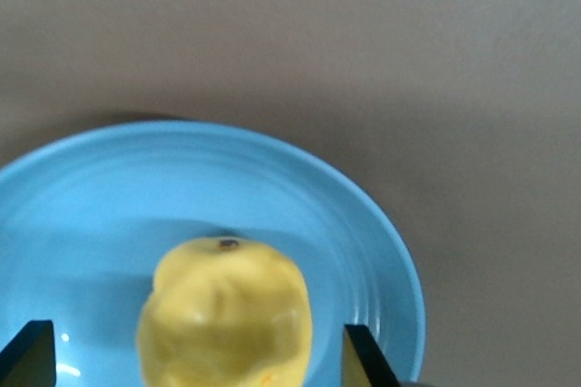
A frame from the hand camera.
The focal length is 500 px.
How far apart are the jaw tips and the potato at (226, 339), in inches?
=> Distance from the claw tips to the potato at (226, 339) is estimated at 0.5 inches.
